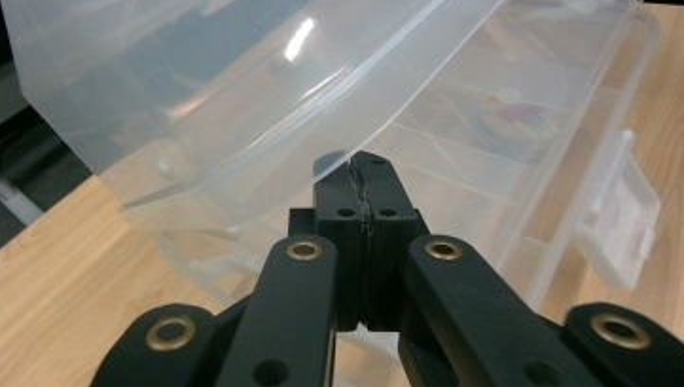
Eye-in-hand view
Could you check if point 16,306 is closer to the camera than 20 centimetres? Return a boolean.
False
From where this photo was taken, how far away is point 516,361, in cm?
Approximately 5.3 centimetres.
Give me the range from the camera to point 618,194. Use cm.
Approximately 22.9 centimetres.
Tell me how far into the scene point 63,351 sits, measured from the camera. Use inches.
Approximately 11.3 inches.
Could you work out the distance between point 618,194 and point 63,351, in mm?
Approximately 374 millimetres.
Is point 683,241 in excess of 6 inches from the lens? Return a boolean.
True
